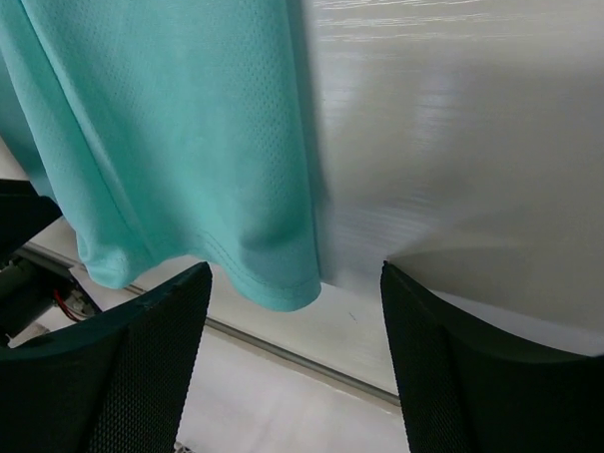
The spot at pixel (357, 446) has a depth from the camera of 25.7 centimetres.
The spot at pixel (27, 204) has a depth from the camera of 21.2 centimetres.
The spot at pixel (321, 270) has a depth from the camera of 17.1 centimetres.
The spot at pixel (471, 416) has a depth from the camera of 6.6 centimetres.
The spot at pixel (6, 59) has a depth from the camera of 14.7 centimetres.
The spot at pixel (397, 201) has a depth from the camera of 12.5 centimetres.
